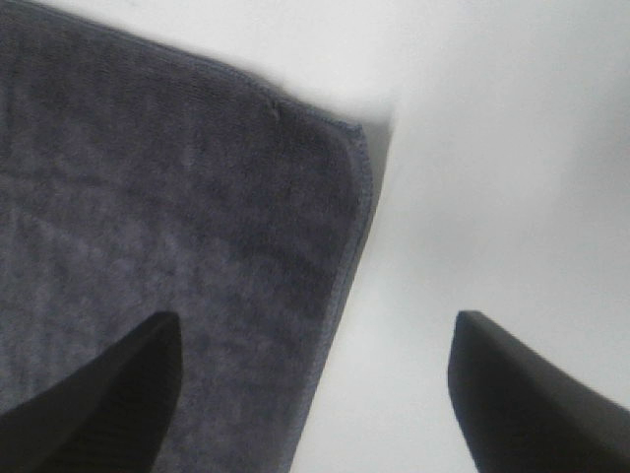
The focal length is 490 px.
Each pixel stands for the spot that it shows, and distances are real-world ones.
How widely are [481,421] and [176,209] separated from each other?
0.171 m

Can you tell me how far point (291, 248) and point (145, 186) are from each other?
78 mm

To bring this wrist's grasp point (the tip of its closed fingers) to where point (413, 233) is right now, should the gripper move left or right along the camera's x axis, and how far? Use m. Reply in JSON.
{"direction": "right", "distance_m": 0.043}

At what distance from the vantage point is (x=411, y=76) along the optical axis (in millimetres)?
205

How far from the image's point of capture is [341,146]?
0.690ft

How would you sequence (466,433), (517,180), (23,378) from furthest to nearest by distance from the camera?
(23,378), (517,180), (466,433)

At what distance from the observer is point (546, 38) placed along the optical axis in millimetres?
192

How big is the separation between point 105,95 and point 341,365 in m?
0.170

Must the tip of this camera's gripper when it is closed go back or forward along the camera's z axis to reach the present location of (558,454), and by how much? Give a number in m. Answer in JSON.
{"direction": "back", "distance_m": 0.047}

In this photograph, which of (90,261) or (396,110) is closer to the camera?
(396,110)

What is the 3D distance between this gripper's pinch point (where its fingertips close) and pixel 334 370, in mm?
122

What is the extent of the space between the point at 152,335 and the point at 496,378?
69 mm

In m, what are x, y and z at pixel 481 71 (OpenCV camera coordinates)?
(0.067, -0.059, 0.199)

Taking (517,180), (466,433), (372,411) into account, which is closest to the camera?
(466,433)

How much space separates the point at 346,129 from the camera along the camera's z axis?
0.209 meters

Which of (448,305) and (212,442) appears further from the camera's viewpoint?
(212,442)

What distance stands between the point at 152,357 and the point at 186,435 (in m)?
0.185

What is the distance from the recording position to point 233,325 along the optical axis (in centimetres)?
24.0

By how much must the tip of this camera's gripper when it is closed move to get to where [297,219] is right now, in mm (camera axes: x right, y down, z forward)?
(-8, -31, 97)

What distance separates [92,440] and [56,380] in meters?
0.239

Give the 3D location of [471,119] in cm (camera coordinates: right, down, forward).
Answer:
(6.4, -4.1, 20.2)

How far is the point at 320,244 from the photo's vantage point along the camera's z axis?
0.217 meters

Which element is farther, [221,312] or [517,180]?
[221,312]

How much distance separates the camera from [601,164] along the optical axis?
19.2 cm

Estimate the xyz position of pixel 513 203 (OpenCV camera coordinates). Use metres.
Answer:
(0.081, -0.007, 0.203)

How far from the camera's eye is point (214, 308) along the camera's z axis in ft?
0.789

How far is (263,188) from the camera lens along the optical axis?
8.68 inches
